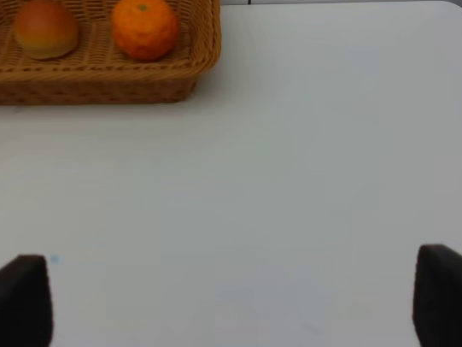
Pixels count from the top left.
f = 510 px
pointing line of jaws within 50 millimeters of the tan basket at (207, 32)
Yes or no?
Yes.

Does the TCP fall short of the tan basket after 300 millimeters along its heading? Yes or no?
Yes.

